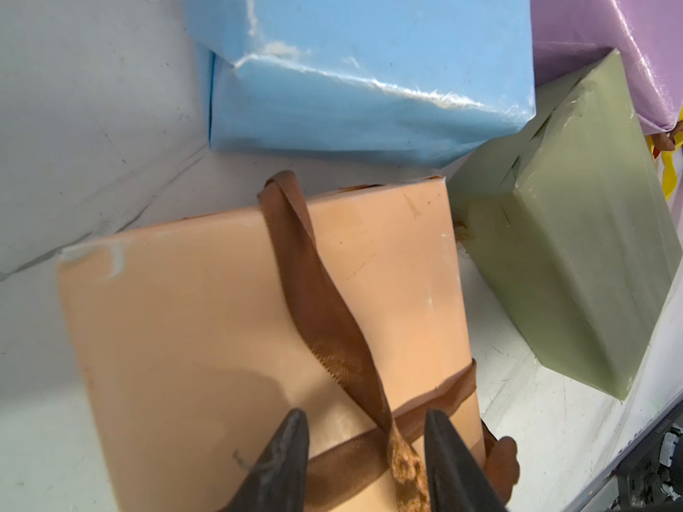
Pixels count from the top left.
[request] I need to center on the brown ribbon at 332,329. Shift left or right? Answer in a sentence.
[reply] From the hand's current position, the brown ribbon at 332,329 is to the left.
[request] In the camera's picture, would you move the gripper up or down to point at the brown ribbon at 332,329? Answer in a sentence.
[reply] To line up on the brown ribbon at 332,329, the camera view shows the gripper should go up.
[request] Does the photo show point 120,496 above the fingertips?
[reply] No.
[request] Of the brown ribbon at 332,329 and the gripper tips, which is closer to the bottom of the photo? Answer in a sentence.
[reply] The gripper tips are closer to the bottom edge than the brown ribbon at 332,329.
